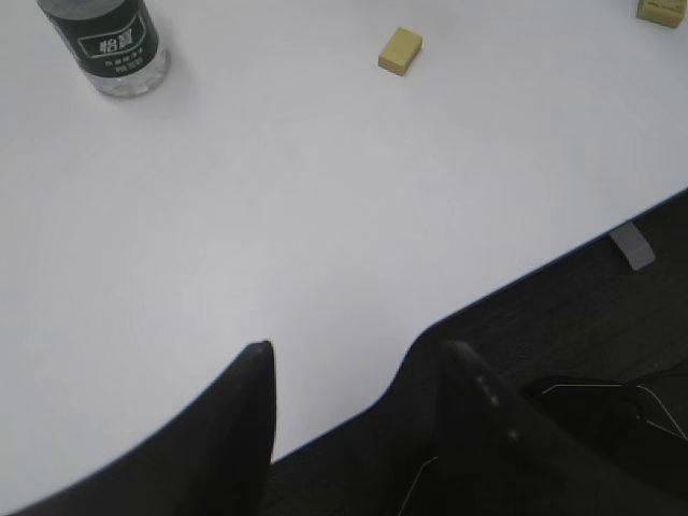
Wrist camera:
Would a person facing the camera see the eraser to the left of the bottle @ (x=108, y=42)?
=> yes
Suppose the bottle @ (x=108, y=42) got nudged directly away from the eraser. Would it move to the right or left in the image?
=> left
